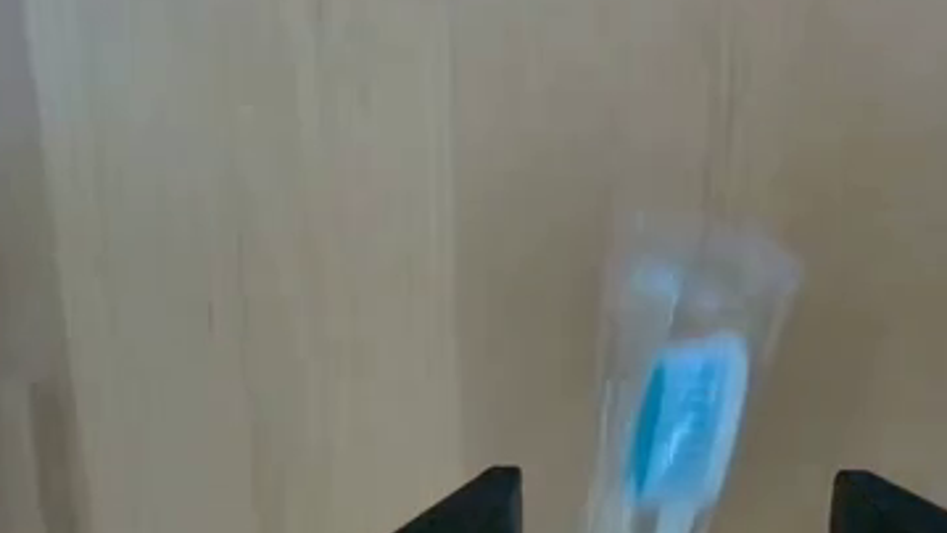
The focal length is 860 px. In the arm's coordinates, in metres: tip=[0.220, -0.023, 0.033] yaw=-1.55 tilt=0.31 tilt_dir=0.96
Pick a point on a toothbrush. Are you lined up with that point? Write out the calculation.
Toothbrush: at (697, 383)
Going straight down, the gripper lands at: (711, 434)
Error right in the picture ≈ -0.003 m
Error up in the picture ≈ 0.009 m
Picture right, in the arm's axes = (cos(yaw), sin(yaw)) = (cos(-1.55), sin(-1.55)) = (0.021, -1.000)
Picture up, in the arm's axes = (-sin(yaw), cos(yaw)) = (1.000, 0.021)
Move = error right · picture right + error up · picture up = -0.003 · (0.021, -1.000) + 0.009 · (1.000, 0.021) = (0.009, 0.003) m
Target = tip + move = (0.220, -0.023) + (0.009, 0.003) = (0.229, -0.020) m
Length of the move = √(0.009² + 0.003²) = 0.009 m
Lined up (within 0.02 m)? 0.009 < 0.02, so yes
